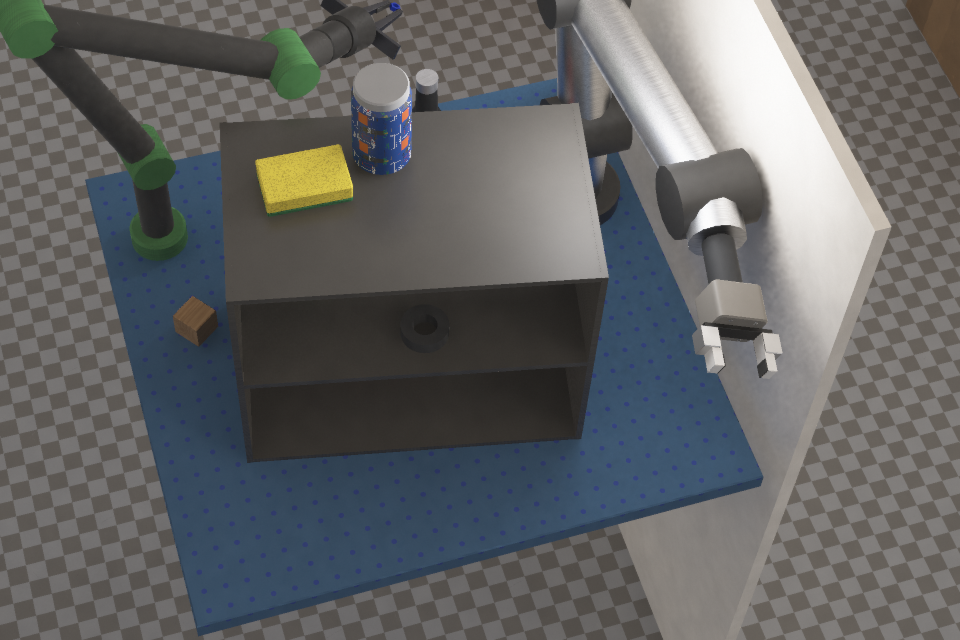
Query: Which lies at a shorter distance from the camera: the cube at pixel x=195, y=321 or the jar at pixel x=381, y=118? Tell me briefly.
Result: The jar is closest.
Query: Distance of the cube at pixel x=195, y=321 relative to the sponge at pixel x=304, y=180, in metres? Tell me briefly.
Result: Roughly 0.41 m.
Query: For this image, determine the depth of the sponge at pixel x=304, y=180. (in metres) Tell me briefly.
Result: It's roughly 2.23 m from the lens.
Query: Compute the depth of the point at x=161, y=232 in camera coordinates. (in metres) Tell me briefly.
Result: The point at x=161, y=232 sits about 2.63 m away.
Query: I want to know how far the point at x=468, y=162 is from the camera. (in metres) Tell me briefly.
Result: Somewhere near 2.29 m.
Query: Next: the point at x=414, y=5 or the point at x=561, y=390, which is closer to the camera? Tell me briefly.
Result: The closer one is the point at x=561, y=390.
